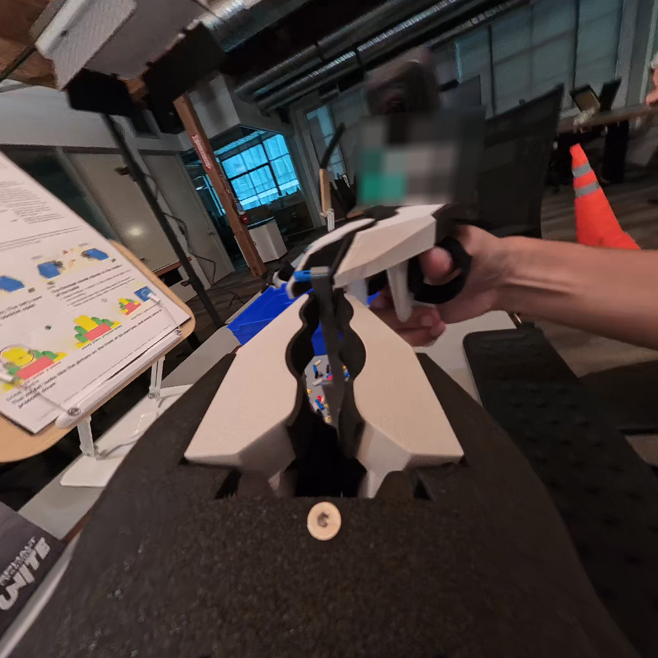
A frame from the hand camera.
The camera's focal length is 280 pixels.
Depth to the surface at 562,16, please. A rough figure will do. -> It's roughly 4.63 m from the lens.
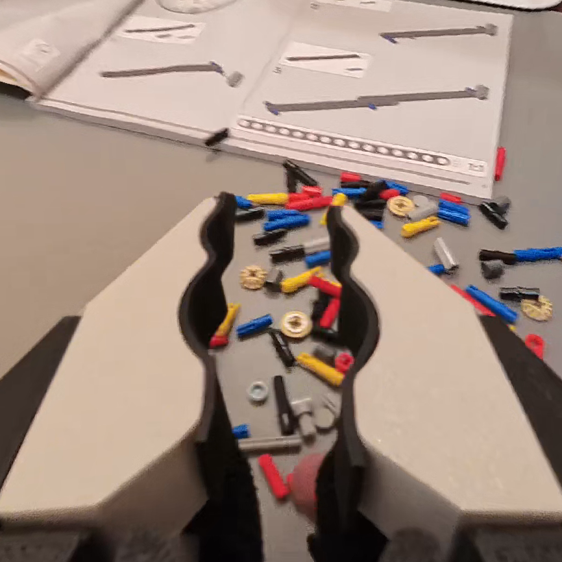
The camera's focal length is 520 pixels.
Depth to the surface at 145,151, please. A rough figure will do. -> It's roughly 0.29 m from the lens.
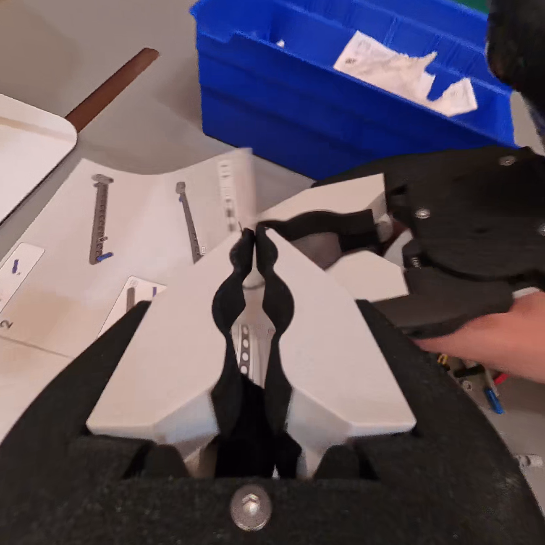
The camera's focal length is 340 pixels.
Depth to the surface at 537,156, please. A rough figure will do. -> It's roughly 0.15 m from the lens.
